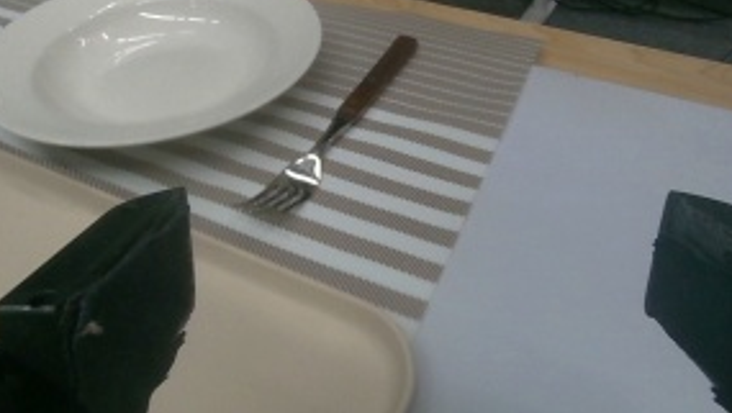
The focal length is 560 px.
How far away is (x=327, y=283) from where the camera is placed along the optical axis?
0.263 m

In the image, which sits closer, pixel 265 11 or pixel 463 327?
pixel 463 327

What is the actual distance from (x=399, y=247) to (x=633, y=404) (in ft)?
0.394

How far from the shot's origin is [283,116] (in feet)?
1.153

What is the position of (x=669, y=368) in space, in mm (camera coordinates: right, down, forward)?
(126, 67, 233)

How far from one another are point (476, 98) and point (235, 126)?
15.6 centimetres

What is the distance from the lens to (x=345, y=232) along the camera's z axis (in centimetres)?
28.5

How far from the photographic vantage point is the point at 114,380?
0.069 m

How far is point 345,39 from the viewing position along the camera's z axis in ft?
1.364

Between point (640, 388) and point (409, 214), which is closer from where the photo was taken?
point (640, 388)

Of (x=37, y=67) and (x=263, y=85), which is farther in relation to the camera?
(x=37, y=67)

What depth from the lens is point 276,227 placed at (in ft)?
0.942

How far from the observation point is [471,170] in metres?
0.316

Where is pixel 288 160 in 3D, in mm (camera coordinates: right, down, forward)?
(-45, -27, 323)

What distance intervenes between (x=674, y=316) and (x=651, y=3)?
1.980 metres

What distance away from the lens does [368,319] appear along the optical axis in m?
0.238

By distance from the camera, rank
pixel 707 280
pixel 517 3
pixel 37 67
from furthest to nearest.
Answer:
pixel 517 3 → pixel 37 67 → pixel 707 280

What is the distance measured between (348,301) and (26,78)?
0.254 meters

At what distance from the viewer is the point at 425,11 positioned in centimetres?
48.8

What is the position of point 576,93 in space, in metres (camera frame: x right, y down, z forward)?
(0.140, -0.075, 0.368)

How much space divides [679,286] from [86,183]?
30.5 cm

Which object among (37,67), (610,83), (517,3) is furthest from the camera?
(517,3)
